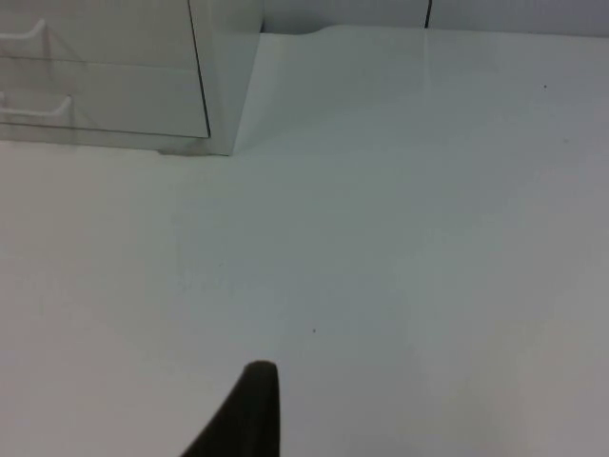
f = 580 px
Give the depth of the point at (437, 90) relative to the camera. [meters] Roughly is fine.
0.64
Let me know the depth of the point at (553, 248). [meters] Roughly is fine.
0.50
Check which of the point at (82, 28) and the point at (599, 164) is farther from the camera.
point at (599, 164)
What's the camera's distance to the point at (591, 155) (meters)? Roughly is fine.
0.57
